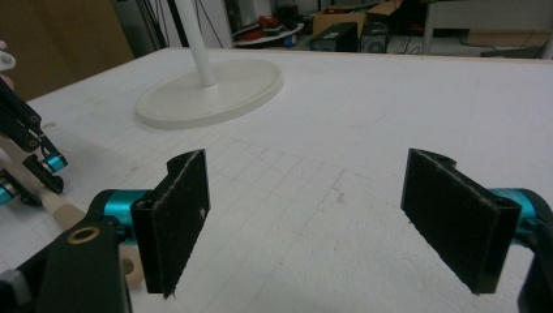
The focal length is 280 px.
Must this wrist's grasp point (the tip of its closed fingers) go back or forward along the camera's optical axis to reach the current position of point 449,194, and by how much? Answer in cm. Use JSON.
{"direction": "back", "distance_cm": 3.5}

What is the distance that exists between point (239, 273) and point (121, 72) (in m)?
0.565

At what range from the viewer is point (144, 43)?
2152 mm

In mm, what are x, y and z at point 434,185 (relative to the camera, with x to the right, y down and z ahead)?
(47, 9, 84)

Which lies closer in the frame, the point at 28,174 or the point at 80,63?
the point at 28,174

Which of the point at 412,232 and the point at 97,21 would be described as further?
the point at 97,21

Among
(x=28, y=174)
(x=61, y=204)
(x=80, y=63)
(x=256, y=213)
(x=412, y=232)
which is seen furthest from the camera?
(x=80, y=63)

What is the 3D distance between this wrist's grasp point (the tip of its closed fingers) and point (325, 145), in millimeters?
149

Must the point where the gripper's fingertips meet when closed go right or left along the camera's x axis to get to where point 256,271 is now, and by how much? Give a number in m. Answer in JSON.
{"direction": "left", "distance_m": 0.020}

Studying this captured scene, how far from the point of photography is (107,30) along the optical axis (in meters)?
1.689

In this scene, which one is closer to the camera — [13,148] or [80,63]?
[13,148]

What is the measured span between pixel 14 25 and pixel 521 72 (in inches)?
75.35

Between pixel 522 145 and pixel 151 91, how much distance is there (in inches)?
16.97

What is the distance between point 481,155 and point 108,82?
592mm

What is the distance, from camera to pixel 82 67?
1.612 m

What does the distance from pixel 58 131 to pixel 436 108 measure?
46.7 cm

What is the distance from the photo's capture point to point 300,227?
18.6cm

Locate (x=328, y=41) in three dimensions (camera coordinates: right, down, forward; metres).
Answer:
(0.300, -0.667, 1.638)

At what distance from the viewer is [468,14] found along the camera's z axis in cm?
160.6

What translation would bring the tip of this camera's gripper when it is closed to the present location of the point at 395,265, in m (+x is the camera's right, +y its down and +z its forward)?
(0.057, 0.053, 0.042)

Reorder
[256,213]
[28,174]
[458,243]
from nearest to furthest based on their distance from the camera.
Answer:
[458,243], [256,213], [28,174]

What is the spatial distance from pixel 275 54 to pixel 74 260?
50.3cm

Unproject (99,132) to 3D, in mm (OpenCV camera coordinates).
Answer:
(-225, -30, 359)

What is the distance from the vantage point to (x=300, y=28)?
3074mm

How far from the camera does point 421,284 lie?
5.66 inches

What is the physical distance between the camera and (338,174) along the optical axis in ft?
0.727

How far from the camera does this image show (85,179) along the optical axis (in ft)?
0.899
